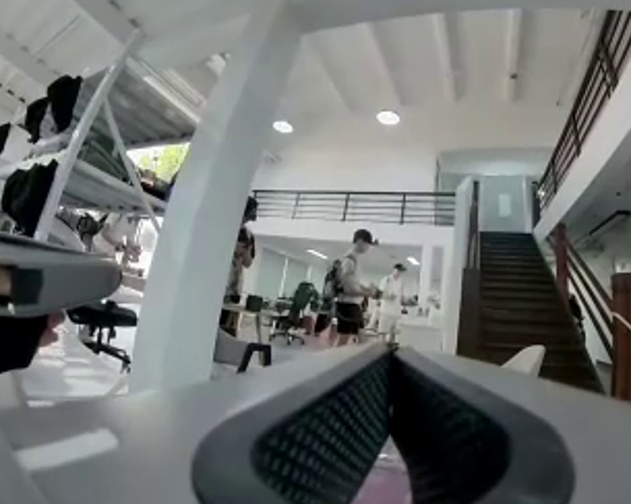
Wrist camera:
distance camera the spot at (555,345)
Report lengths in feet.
approximately 8.9 ft
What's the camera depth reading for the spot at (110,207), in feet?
approximately 5.7 ft
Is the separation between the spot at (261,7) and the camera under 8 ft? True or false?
true
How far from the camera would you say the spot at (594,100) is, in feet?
approximately 7.1 ft
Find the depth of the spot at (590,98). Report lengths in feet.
approximately 7.4 ft
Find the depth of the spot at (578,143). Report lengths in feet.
approximately 9.2 ft
